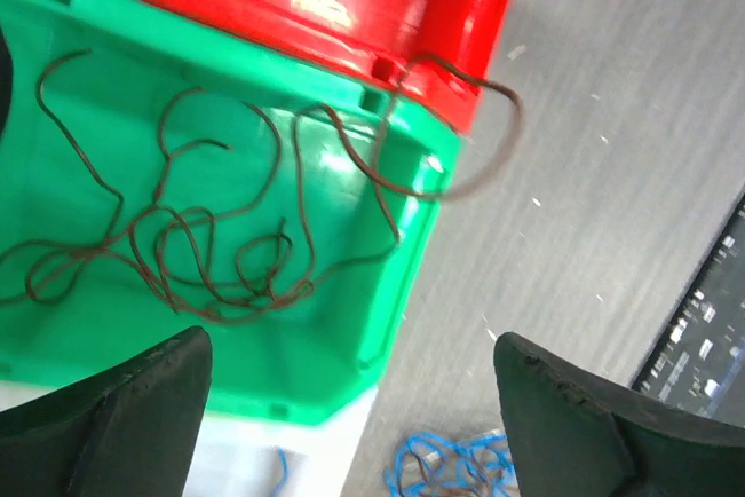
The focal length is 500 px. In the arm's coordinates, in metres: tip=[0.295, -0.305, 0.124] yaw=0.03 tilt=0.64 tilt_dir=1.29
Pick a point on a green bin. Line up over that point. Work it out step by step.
Green bin: pixel (332, 344)
Spot straight below the gripper: (309, 263)
Gap right in the picture ≈ 0.007 m
Gap up in the picture ≈ -0.034 m
Picture right, in the arm's axes = (cos(yaw), sin(yaw)) = (cos(0.03), sin(0.03)) = (1.000, 0.030)
Picture up, in the arm's axes = (-sin(yaw), cos(yaw)) = (-0.030, 1.000)
Move = gap right · picture right + gap up · picture up = 0.007 · (1.000, 0.030) + (-0.034) · (-0.030, 1.000) = (0.008, -0.034) m
Goal = tip + move = (0.295, -0.305) + (0.008, -0.034) = (0.303, -0.339) m
Length of the move = √(0.008² + (-0.034)²) = 0.035 m
Lined up before the move (within 0.02 m)? 0.035 ≥ 0.02, so no
